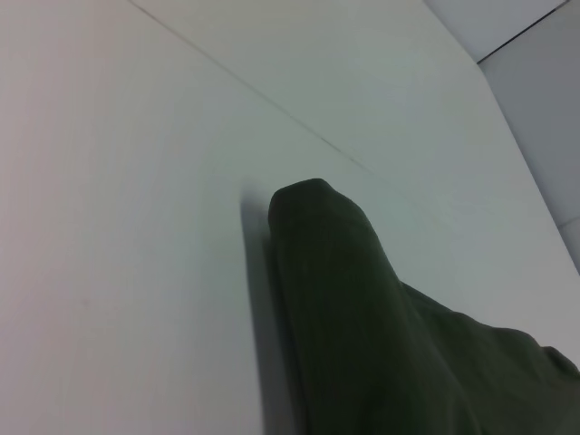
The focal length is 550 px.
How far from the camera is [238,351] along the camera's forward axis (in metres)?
0.21

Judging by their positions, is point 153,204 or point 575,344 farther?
point 575,344

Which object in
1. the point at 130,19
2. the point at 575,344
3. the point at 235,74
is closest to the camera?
the point at 130,19

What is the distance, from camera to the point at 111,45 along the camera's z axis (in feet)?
0.82

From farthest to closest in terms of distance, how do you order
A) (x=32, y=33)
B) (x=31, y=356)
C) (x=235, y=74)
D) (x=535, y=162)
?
1. (x=535, y=162)
2. (x=235, y=74)
3. (x=32, y=33)
4. (x=31, y=356)

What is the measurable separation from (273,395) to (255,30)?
25.7cm

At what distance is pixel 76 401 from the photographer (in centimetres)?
15.6

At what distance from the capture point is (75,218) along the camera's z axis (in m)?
0.19

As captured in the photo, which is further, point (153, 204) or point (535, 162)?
point (535, 162)

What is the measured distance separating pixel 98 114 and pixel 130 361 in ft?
0.33

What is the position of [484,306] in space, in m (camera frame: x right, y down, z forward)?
(0.161, 0.069, 0.446)

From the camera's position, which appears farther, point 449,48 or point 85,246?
point 449,48

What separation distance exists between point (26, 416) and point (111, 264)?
0.191 feet

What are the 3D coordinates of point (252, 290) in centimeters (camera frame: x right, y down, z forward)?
(-1.4, 3.0, 23.8)

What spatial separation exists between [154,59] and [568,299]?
610 mm

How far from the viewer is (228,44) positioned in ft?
1.11

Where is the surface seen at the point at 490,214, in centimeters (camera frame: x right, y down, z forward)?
(22.6, -0.8, 60.8)

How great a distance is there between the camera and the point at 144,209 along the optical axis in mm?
214

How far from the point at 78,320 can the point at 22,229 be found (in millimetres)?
33

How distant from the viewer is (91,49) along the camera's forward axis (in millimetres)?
238

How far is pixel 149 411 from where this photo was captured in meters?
0.17

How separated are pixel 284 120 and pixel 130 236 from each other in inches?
6.53

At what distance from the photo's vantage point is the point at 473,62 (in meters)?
1.04
